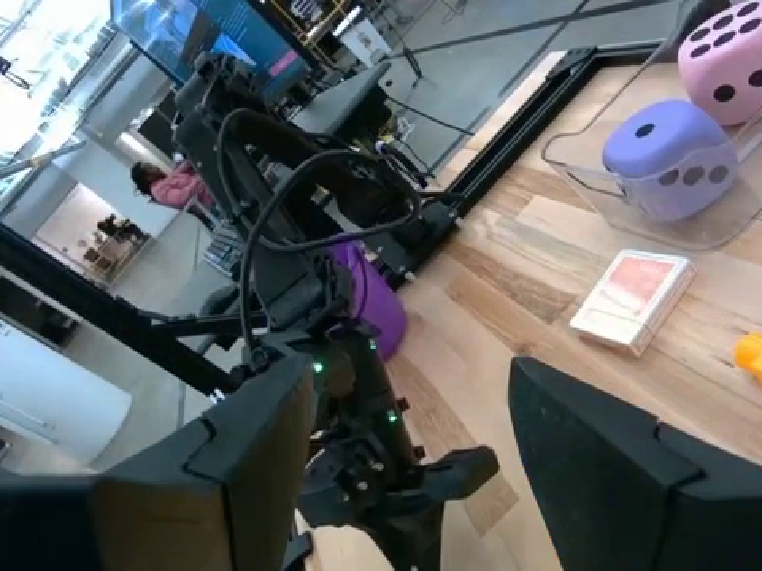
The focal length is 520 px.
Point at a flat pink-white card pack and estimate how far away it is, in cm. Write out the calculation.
Location: (632, 297)
Edges: (603, 341), (663, 253)
Size in the image = √((663 - 603)² + (341 - 253)²) = 107 px
True size ≈ 9.5 cm
Depth = focal length × true size / size in the image = 520 × 9.5 / 107 = 46.2 cm
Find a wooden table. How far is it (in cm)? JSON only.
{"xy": [538, 302], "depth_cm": 54.8}
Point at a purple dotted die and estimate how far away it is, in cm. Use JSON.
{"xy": [669, 156], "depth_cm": 43.1}
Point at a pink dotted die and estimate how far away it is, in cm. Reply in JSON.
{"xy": [740, 38], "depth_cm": 44.5}
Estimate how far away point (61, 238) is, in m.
4.875
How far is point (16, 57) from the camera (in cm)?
447.0
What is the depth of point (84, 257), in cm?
497.5
